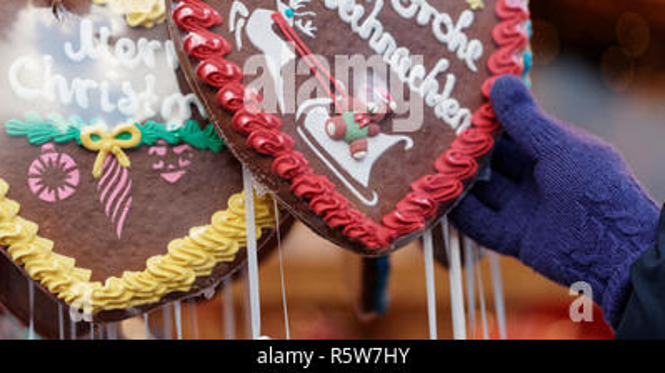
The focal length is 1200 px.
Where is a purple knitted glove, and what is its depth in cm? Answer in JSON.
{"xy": [560, 203], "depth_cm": 64.0}
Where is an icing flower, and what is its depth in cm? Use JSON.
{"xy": [54, 175], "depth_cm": 60.8}
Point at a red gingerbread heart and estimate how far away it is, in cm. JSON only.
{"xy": [350, 52], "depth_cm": 63.7}
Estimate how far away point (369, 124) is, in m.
0.63
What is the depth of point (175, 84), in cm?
63.5
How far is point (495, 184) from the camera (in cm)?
68.8
